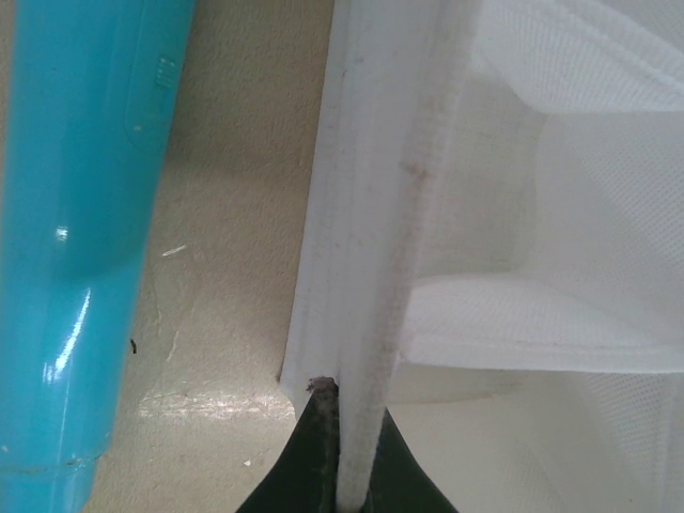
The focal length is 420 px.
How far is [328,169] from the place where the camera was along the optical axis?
0.139m

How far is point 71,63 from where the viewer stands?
8.4 centimetres

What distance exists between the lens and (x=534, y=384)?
0.642ft

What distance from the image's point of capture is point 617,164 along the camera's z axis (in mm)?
170

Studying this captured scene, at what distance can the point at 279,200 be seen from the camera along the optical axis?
140 millimetres

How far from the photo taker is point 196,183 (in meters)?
0.131

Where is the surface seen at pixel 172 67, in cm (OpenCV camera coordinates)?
(-3.9, -4.3, 9.7)

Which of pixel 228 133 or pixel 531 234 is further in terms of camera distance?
pixel 531 234

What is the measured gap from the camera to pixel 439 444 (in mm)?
185

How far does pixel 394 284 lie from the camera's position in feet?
0.241

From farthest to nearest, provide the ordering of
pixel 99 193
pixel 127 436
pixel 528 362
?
pixel 528 362, pixel 127 436, pixel 99 193

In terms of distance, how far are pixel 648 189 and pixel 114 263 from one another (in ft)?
0.647

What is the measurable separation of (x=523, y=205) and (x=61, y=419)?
173mm

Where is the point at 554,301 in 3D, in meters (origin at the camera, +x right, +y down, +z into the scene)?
(0.094, 0.021, 0.180)

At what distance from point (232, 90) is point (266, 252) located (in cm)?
5.3

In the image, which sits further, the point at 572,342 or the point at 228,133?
the point at 572,342

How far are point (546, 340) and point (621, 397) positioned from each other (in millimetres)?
53

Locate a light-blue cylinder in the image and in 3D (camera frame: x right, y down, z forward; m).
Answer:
[75,214], at (-0.059, -0.009, 0.093)
